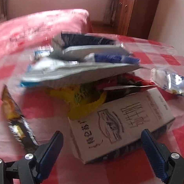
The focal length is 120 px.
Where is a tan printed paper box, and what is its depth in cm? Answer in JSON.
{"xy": [121, 121], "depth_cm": 12.9}
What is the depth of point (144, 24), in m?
1.208
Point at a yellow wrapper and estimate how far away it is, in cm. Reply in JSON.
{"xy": [82, 100], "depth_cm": 12.5}
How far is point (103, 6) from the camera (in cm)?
182.5
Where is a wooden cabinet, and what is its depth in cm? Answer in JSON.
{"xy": [135, 10], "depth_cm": 106.3}
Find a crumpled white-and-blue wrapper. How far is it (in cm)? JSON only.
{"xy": [172, 82], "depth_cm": 20.5}
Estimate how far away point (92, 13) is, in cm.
191.9
